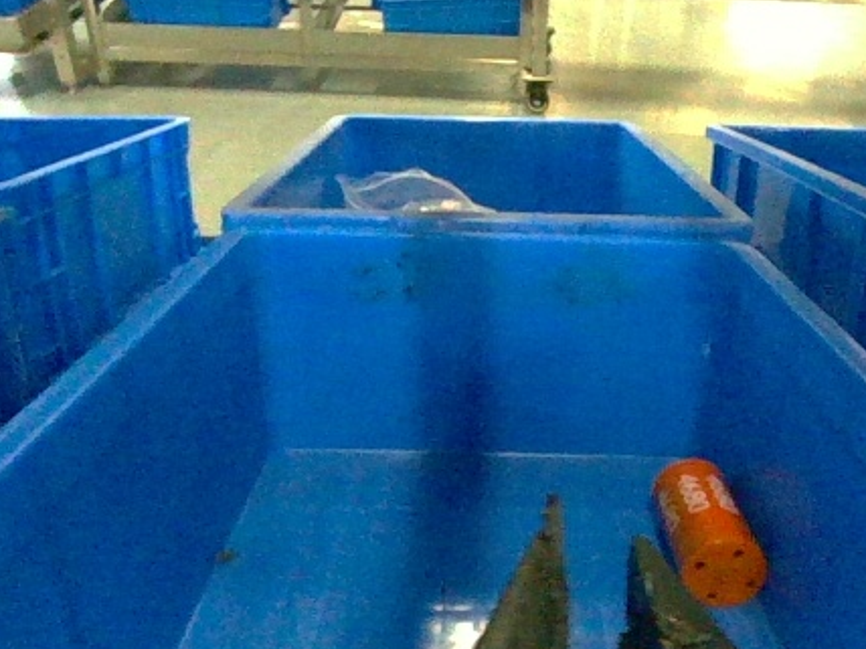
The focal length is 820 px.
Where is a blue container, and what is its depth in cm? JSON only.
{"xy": [616, 168], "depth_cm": 91.8}
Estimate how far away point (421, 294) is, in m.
0.515
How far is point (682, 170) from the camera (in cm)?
69.6
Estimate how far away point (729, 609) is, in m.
0.421
